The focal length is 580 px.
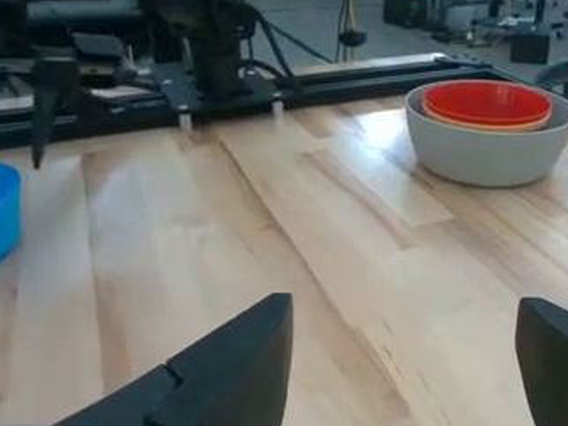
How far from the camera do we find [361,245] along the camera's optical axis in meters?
0.430

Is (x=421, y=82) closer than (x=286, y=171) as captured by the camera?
No

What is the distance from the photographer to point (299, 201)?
1.627 ft

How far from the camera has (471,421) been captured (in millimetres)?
281

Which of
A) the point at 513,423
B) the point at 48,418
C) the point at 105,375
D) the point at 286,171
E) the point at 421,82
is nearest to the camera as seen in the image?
the point at 513,423

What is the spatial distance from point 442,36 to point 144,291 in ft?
15.818

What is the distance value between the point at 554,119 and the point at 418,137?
0.438 feet

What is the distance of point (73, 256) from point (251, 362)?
15.32 inches

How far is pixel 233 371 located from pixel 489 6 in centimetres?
549.3

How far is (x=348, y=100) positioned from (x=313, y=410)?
1.640ft

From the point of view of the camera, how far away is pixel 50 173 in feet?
1.870

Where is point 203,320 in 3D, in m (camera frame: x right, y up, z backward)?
(-0.048, -0.066, -0.364)

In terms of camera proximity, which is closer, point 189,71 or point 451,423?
point 451,423

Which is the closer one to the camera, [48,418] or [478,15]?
[48,418]

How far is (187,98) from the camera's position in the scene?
67.1 centimetres

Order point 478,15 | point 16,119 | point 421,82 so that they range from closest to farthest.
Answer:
point 16,119
point 421,82
point 478,15

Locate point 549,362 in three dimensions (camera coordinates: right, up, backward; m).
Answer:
(0.042, -0.024, -0.087)

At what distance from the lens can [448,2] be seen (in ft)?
16.136

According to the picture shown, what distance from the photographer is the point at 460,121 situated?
48.9 centimetres

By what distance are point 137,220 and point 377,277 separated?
20.4cm

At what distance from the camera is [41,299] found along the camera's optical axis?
39.5 cm

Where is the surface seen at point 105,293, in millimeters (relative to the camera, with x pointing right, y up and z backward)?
(-114, -53, -396)

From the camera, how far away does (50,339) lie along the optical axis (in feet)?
1.175
